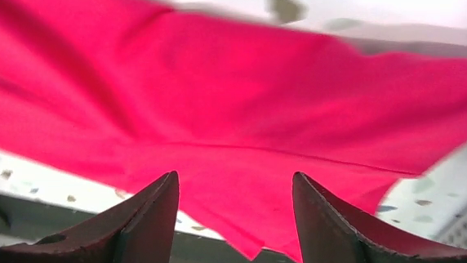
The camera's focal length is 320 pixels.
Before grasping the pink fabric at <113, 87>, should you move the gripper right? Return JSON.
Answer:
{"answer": false}
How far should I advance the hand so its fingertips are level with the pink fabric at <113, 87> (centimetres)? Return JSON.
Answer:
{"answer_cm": 8.3}
